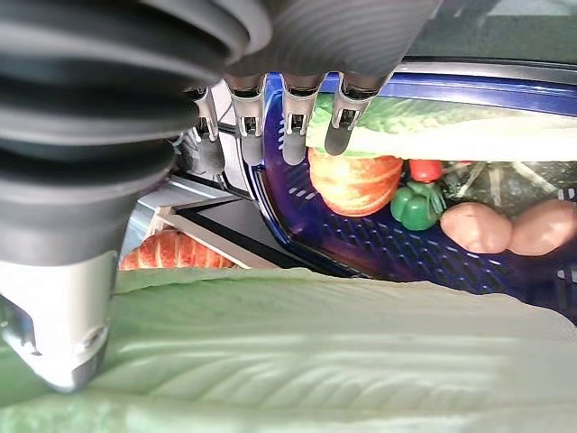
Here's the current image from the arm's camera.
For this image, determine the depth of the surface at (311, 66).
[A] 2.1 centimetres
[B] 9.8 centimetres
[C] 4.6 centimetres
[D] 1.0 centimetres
B

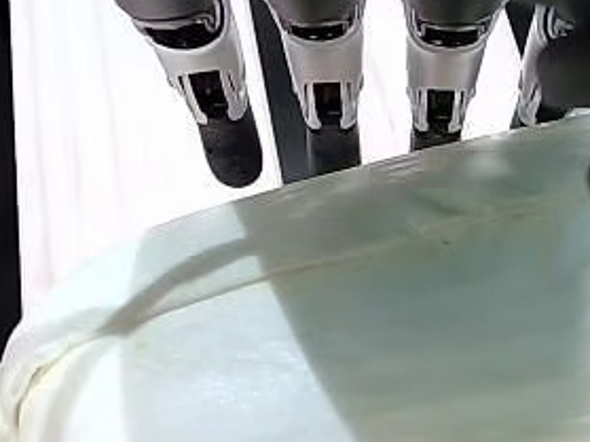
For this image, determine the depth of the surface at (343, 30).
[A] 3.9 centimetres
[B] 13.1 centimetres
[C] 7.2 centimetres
B

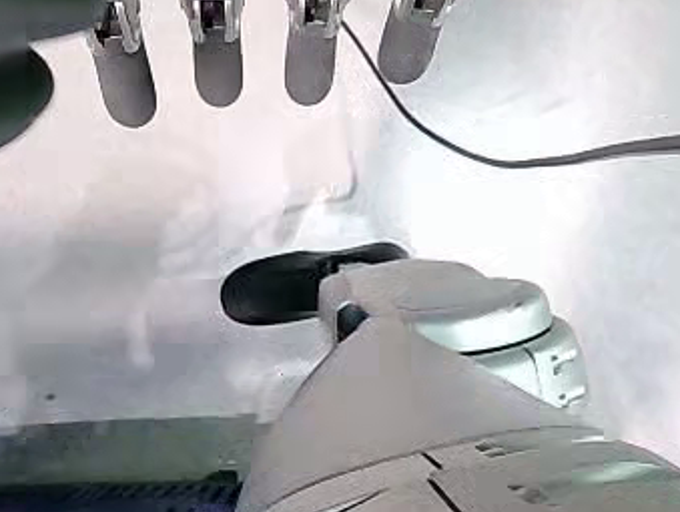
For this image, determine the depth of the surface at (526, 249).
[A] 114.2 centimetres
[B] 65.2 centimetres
B

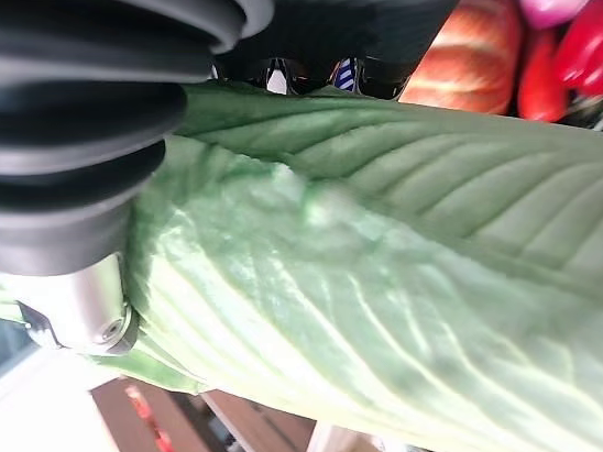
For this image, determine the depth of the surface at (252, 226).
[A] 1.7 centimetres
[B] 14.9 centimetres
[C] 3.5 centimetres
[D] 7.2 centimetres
D

